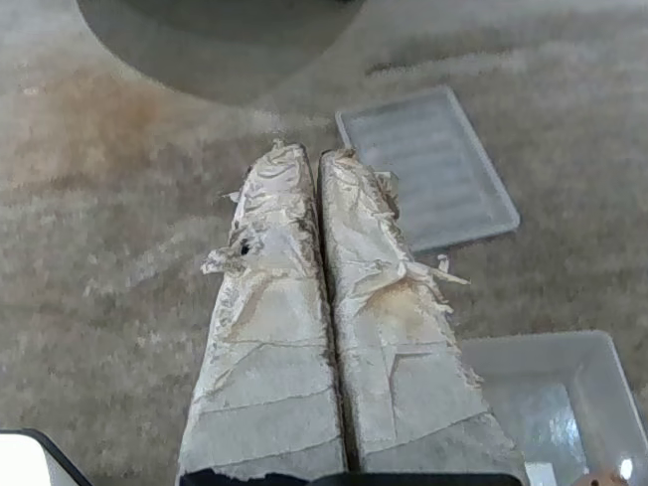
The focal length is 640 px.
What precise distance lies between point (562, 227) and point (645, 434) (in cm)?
27.0

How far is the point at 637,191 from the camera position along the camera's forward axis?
2.967 ft

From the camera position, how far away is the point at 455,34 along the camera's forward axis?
1.096 metres

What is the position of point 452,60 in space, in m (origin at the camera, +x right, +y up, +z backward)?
(0.207, 0.301, -1.058)

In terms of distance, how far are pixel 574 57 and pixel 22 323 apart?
931mm

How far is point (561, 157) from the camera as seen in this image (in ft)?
3.083

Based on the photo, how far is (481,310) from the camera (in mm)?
810

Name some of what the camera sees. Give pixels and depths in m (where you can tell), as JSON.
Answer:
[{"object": "lid", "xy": [427, 162], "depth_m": 0.938}, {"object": "clear box", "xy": [599, 389]}]

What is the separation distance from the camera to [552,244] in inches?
33.87

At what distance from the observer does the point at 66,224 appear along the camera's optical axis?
89.5 cm

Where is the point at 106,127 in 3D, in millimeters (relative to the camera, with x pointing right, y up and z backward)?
(-357, 188, -999)

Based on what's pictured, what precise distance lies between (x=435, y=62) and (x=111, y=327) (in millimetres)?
663

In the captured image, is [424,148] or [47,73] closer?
[424,148]

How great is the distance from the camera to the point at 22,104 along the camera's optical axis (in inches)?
40.75

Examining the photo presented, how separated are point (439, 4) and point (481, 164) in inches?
14.95

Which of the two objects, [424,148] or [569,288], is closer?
[569,288]

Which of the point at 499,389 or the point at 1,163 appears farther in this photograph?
the point at 1,163

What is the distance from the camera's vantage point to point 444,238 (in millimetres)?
866
